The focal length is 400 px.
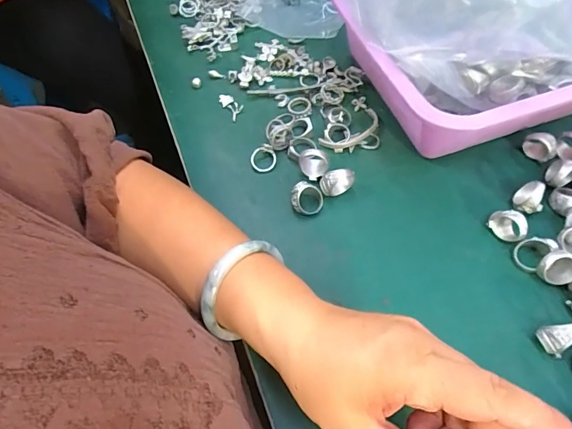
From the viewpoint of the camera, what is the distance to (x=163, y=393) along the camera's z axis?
16.8 centimetres

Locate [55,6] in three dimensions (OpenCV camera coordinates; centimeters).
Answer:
(-44.5, -40.2, 74.7)

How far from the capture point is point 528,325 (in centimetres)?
29.3

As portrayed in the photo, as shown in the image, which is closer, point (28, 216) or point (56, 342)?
point (56, 342)

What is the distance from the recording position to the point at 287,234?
1.089 feet

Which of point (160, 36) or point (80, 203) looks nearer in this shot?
point (80, 203)

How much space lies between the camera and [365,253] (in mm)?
320

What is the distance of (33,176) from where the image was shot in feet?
0.677

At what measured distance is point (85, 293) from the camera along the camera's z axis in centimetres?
16.9

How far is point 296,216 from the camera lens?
337 millimetres

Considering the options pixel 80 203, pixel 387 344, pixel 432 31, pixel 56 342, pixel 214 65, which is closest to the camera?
pixel 56 342

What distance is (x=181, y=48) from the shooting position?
1.430 feet

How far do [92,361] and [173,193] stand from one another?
0.150 meters

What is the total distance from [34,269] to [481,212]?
12.53 inches

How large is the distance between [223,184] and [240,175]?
17 millimetres

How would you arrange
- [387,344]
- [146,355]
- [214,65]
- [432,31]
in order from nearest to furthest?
[146,355] → [387,344] → [432,31] → [214,65]

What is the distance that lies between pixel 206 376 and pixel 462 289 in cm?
20.5

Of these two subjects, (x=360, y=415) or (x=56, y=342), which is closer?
(x=56, y=342)

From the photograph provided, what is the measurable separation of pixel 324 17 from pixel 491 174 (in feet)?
0.833

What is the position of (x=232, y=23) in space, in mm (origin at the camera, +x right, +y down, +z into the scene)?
(-61, -217, 451)

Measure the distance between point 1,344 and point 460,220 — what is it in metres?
0.316

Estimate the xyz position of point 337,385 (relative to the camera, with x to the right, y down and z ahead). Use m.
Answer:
(0.025, 0.082, 0.194)

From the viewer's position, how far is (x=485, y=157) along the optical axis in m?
0.365
